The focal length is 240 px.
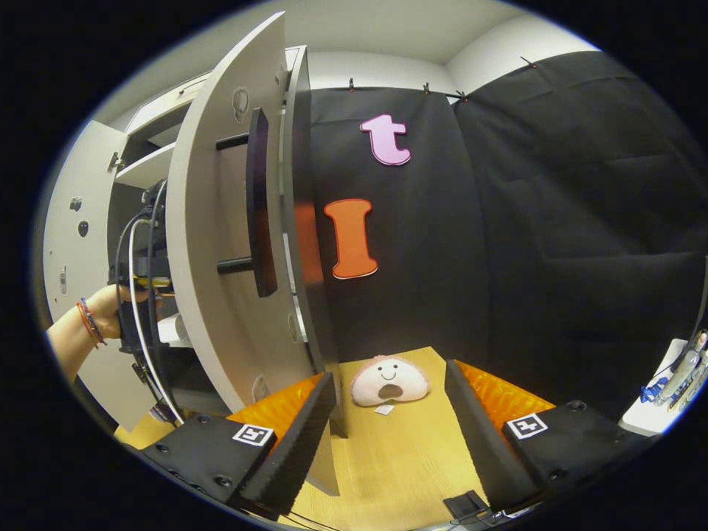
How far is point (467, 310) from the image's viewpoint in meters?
0.856

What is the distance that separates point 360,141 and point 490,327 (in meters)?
1.026

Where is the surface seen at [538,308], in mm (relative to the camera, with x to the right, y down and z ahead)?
(650, 174, 636)

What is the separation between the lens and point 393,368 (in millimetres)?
543

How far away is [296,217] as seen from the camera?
35.0cm

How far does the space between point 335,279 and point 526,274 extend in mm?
701

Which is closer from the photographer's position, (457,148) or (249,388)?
(249,388)

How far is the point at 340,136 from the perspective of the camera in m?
0.809

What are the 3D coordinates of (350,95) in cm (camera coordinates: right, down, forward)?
(-4.8, -88.0, 80.6)

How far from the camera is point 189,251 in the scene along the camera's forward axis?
0.104 meters

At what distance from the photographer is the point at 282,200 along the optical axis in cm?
33.4

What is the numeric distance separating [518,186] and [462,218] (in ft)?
0.909

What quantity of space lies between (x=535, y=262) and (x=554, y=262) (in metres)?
0.078

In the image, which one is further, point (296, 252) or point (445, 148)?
point (445, 148)

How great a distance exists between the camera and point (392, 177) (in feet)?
2.712

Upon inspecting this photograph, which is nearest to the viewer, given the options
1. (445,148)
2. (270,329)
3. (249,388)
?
(249,388)

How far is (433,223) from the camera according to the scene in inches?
33.06

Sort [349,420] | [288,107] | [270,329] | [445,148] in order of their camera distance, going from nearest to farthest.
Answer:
[270,329], [288,107], [349,420], [445,148]

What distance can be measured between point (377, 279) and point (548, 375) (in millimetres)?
807

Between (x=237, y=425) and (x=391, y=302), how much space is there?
2.648ft

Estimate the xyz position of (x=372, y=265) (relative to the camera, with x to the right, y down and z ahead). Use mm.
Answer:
(67, 2, 836)

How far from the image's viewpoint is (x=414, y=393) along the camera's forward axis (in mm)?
523

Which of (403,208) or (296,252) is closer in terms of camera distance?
(296,252)
